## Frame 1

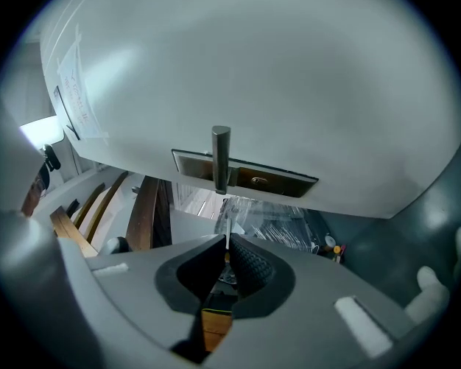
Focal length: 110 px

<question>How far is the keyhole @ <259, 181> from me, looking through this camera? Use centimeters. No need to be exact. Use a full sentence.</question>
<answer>The z-distance from the camera to the keyhole @ <259, 181> is 23 cm.</answer>
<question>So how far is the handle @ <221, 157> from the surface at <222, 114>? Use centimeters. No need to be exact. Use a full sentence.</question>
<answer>Taking depth into account, the handle @ <221, 157> and the surface at <222, 114> are 8 cm apart.</answer>
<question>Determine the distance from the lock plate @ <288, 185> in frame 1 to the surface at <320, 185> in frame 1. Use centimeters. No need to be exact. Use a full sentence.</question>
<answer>The surface at <320, 185> in frame 1 lies at a distance from the lock plate @ <288, 185> in frame 1 of about 8 cm.</answer>
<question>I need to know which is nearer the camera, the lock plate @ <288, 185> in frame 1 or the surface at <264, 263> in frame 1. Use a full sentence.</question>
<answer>In the depth comparison of the lock plate @ <288, 185> in frame 1 and the surface at <264, 263> in frame 1, the closer one is the surface at <264, 263> in frame 1.</answer>
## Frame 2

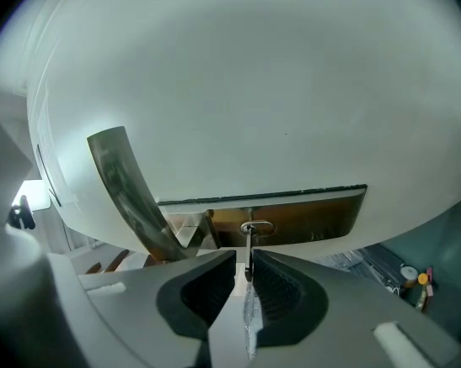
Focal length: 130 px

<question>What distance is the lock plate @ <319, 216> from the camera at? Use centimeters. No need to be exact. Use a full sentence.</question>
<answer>The lock plate @ <319, 216> is at a depth of 10 cm.</answer>
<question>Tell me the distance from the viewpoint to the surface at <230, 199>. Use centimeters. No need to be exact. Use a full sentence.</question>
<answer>The surface at <230, 199> has a depth from the camera of 12 cm.</answer>
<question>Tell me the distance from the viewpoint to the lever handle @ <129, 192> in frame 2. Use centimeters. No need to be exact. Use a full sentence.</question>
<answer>From the lens, the lever handle @ <129, 192> in frame 2 is about 8 cm away.</answer>
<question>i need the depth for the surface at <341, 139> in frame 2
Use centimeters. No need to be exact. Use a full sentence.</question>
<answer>The surface at <341, 139> in frame 2 is at a depth of 8 cm.</answer>
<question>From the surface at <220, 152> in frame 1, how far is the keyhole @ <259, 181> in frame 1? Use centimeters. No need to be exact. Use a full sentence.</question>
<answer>distance from the surface at <220, 152> in frame 1 to the keyhole @ <259, 181> in frame 1 is roughly 13 cm</answer>
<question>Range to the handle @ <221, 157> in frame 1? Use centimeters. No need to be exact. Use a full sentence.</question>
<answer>Measured from the camera, the handle @ <221, 157> in frame 1 is 13 cm away.</answer>
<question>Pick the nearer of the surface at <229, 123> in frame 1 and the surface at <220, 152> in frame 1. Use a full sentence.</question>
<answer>Depth-wise, of the surface at <229, 123> in frame 1 and the surface at <220, 152> in frame 1, the nearer is the surface at <220, 152> in frame 1.</answer>
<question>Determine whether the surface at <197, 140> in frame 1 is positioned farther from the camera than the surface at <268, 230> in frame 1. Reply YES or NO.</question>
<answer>NO</answer>
